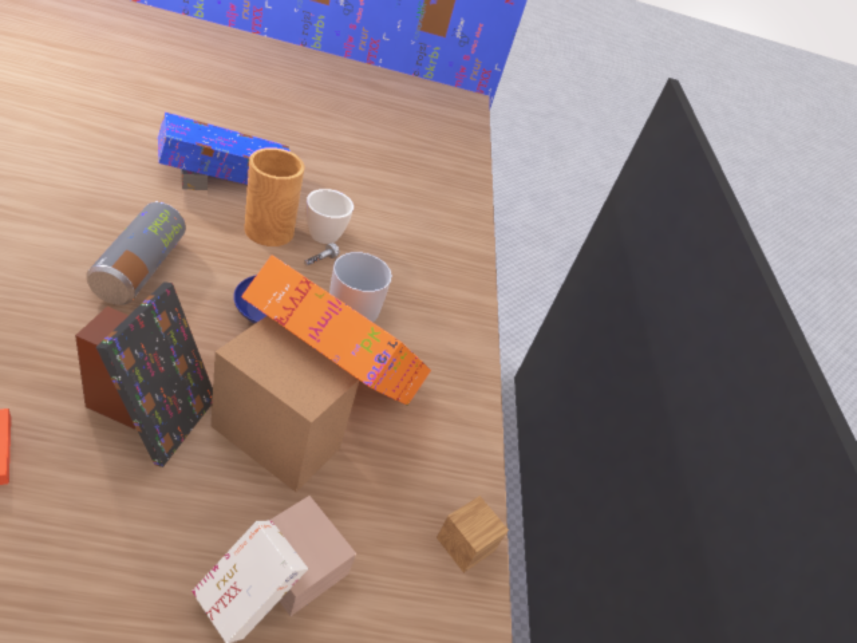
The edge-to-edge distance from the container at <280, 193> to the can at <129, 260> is 7.7 cm.
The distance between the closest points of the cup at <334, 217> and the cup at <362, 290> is 7.6 cm.
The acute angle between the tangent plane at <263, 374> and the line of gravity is 90 deg.
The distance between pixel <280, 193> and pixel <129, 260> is 19.1 cm.
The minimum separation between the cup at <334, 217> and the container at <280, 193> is 1.0 cm.
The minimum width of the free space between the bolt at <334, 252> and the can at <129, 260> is 14.4 cm.
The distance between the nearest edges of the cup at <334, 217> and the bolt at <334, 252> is 1.0 cm.
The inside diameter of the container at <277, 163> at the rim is 5.7 cm.
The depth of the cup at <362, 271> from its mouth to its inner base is 5.6 cm.
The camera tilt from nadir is 47 deg.
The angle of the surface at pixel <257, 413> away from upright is 0 deg.
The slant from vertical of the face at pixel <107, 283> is 0 deg.
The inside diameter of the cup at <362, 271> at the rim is 6.5 cm.
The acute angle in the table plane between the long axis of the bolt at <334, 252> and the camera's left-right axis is 49 deg.
